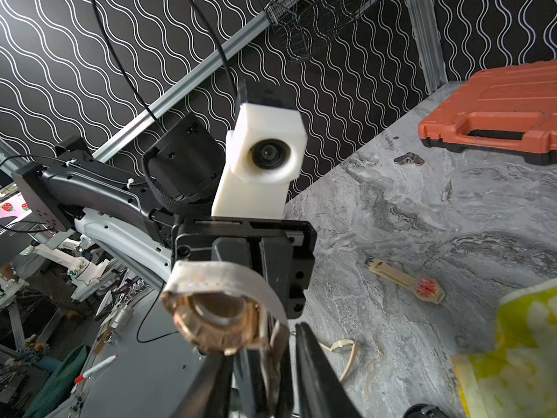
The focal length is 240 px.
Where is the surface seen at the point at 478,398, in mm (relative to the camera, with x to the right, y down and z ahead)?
(192, 170, 240)

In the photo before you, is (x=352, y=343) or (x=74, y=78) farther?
(x=74, y=78)

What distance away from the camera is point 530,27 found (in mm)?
493

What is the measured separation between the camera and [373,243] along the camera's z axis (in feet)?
1.460

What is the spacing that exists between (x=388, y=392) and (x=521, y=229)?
0.267 meters

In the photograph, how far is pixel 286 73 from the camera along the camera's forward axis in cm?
61.8

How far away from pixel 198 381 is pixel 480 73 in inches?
27.86

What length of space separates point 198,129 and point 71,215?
29.4 cm

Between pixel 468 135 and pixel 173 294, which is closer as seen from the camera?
pixel 173 294

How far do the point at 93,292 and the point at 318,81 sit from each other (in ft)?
4.282

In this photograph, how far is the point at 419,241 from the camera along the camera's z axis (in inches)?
15.71

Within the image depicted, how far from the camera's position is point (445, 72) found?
0.707 meters

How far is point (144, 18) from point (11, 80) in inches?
12.24

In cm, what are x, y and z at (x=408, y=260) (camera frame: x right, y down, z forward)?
(20.5, 7.5, 38.8)

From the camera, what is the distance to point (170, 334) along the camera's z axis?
1.863 ft

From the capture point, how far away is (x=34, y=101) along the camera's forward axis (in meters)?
0.487

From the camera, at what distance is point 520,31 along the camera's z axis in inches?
20.05

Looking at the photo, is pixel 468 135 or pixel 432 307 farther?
pixel 468 135

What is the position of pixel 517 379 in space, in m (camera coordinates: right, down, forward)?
(0.223, 0.148, 0.236)

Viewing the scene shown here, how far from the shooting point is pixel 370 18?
621 millimetres

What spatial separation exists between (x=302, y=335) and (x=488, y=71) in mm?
671

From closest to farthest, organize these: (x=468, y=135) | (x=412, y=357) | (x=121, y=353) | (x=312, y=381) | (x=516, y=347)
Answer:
1. (x=312, y=381)
2. (x=516, y=347)
3. (x=412, y=357)
4. (x=468, y=135)
5. (x=121, y=353)

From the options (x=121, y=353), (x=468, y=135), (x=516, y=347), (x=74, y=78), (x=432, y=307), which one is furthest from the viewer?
(x=121, y=353)
